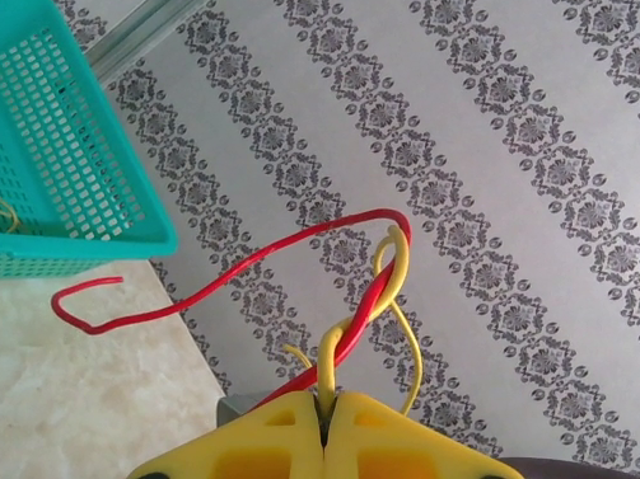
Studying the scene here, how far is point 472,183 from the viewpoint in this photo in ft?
1.984

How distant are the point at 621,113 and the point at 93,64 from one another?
0.687m

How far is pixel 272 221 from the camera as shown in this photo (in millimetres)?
670

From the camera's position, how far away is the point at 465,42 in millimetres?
603

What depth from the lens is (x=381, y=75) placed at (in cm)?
63.0

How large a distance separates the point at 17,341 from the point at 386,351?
0.408 metres

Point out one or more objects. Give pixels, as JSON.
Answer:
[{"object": "yellow cable", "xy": [419, 365]}, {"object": "red cable", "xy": [302, 238]}]

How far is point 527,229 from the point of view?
0.591m

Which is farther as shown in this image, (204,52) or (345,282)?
(204,52)

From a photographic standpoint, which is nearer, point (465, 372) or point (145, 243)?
point (145, 243)

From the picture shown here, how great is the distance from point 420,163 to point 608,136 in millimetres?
213

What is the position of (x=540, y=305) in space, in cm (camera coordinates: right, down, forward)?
(26.0, 7.8, 58.9)

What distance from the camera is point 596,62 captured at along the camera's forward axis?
567mm

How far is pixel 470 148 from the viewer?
0.605 meters

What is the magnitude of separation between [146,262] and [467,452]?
60.1 centimetres

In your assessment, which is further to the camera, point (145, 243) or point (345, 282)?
point (345, 282)

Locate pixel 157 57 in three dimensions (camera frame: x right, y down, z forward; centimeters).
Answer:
(-23.1, -25.8, 70.8)

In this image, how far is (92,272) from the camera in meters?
0.520
